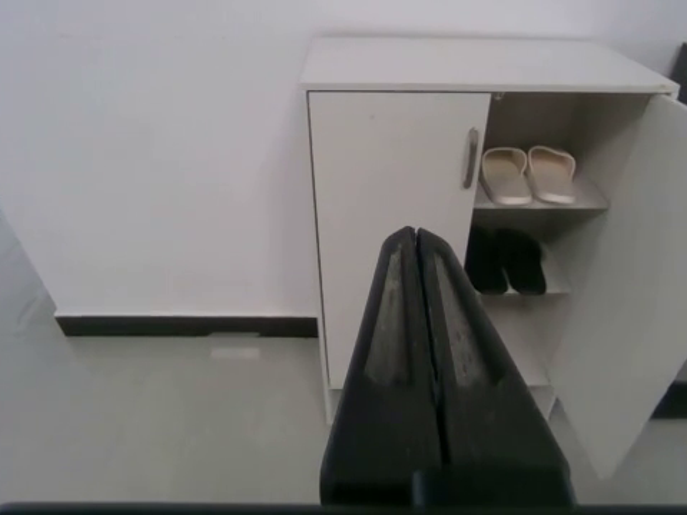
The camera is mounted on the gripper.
Prompt: checking depth order, the spot at (302, 415) or the spot at (76, 335) nearer the camera? Answer in JSON.
Response: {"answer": "spot at (302, 415)"}

Prompt: Range to the spot at (252, 196)? Answer in inches. Answer in JSON.
Response: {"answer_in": 40.7}

Prompt: How far does the spot at (122, 221) lie from the point of view of this shot? Answer in inches. Answer in JSON.
Response: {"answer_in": 42.6}

Prompt: camera to the spot at (644, 62) distance pls
Answer in inches. Answer in JSON.
Response: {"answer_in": 33.2}

Prompt: Is distance camera to the spot at (481, 245) smaller than 20 inches? Answer in JSON.
Response: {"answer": false}

Prompt: How far off is the spot at (206, 291) from whoever took this picture? Answer in inches. Answer in JSON.
Response: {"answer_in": 47.7}

Prompt: Not the pixel distance, the real one: how far is the spot at (644, 62) from the spot at (76, 335)? Answer in inches. Answer in JSON.
Response: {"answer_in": 58.0}

